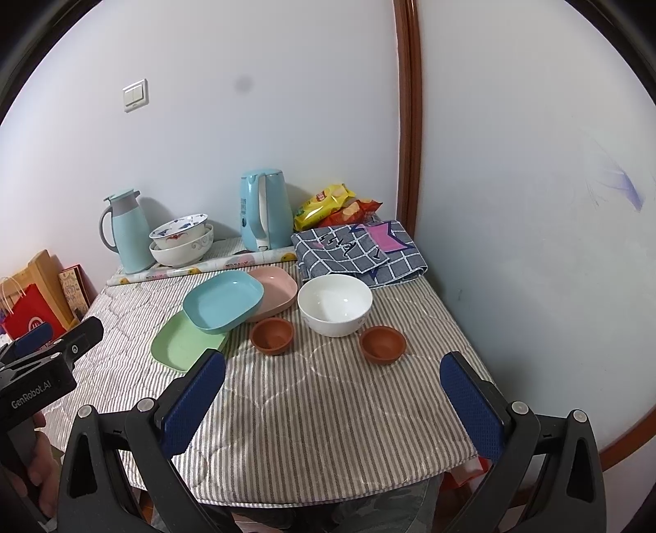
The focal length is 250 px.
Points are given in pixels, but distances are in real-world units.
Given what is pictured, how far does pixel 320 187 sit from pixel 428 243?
36.7 cm

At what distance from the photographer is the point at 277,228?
609 mm

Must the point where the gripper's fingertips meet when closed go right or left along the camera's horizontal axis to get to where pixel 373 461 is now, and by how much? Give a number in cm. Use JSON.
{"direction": "right", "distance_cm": 4.8}

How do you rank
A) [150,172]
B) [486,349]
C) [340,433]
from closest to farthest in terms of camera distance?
[340,433]
[486,349]
[150,172]

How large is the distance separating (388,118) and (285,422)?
786 millimetres

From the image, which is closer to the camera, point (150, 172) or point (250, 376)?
point (250, 376)

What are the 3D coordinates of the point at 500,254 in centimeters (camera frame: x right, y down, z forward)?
(33.7, -5.1, 42.8)

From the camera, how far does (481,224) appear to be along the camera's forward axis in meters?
0.473

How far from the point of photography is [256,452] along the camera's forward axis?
10.16 inches

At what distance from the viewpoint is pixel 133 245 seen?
1.803 feet

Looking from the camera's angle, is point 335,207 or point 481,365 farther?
point 335,207

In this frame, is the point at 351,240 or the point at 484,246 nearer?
the point at 484,246

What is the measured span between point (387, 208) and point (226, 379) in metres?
0.697

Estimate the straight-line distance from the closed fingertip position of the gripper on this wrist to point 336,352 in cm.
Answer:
27.3

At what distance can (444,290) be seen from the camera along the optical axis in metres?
0.673

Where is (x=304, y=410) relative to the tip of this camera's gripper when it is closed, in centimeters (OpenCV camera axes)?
(-4.0, 14.1, 18.1)

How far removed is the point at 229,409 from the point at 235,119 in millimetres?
687

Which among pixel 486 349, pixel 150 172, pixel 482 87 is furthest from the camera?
pixel 150 172

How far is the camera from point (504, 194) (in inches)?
15.02

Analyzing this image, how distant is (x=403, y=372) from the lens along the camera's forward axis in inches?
13.98

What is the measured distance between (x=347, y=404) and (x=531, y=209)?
1.413ft

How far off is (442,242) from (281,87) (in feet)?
2.045

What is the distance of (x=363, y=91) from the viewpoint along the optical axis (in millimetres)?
577

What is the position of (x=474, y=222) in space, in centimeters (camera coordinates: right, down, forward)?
(31.8, -12.9, 49.6)

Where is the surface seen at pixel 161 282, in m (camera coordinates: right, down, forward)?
(-0.449, 0.007, 0.552)

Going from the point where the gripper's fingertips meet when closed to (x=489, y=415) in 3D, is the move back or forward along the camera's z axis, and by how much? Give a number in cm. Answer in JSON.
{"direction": "back", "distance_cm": 6.7}

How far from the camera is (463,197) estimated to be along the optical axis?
51.5 cm
